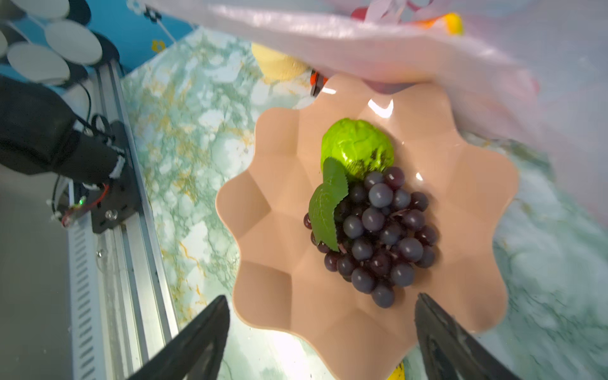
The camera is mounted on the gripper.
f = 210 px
Q: If I'm looking through this camera, how far away is the spot at 357,140? Tell me briefly.
A: Maybe 18.0 cm.
Q: Out of the spot at 432,207 and the spot at 158,173, which is closer in? Answer in a sentence.
A: That would be the spot at 432,207.
Q: How much extra distance from the camera does the spot at 177,222 have compared with the spot at 402,136? Answer in a sentence.
A: The spot at 177,222 sits 6.5 cm further back.
